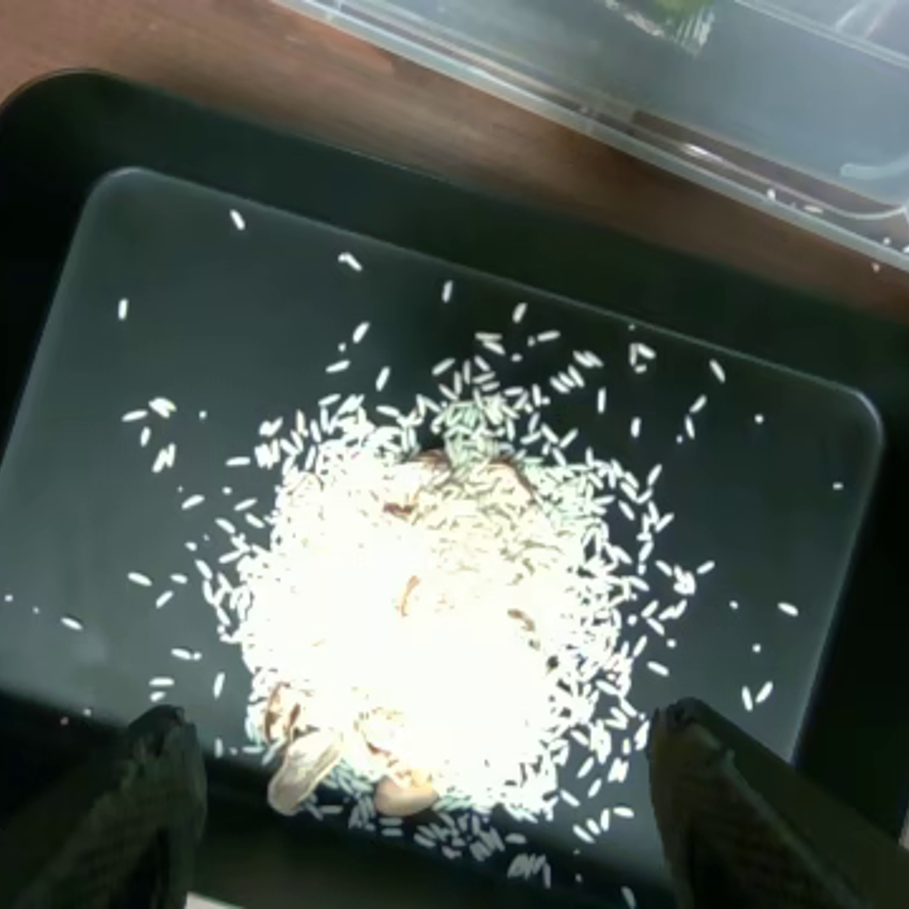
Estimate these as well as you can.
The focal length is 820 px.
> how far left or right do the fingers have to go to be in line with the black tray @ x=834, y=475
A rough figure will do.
Right by 0.12 m
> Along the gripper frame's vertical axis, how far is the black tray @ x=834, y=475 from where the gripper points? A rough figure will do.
Down by 0.04 m
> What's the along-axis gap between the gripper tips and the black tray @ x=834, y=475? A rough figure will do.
About 0.14 m
